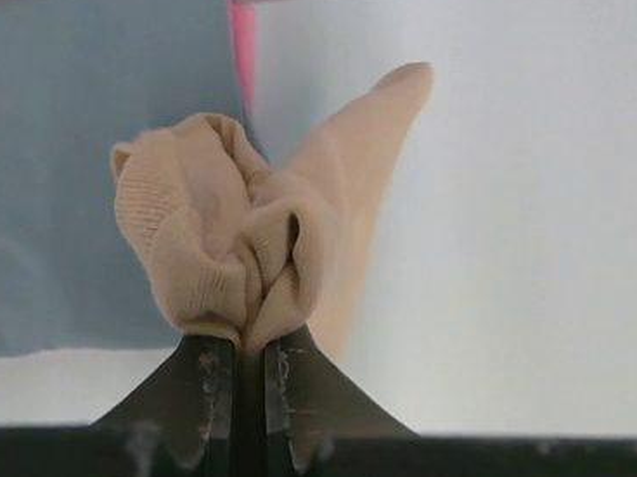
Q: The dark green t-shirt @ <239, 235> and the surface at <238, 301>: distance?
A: not found
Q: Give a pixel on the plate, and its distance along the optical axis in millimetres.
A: no plate visible
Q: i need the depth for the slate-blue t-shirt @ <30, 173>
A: about 404 mm
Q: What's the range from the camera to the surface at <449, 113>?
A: about 425 mm
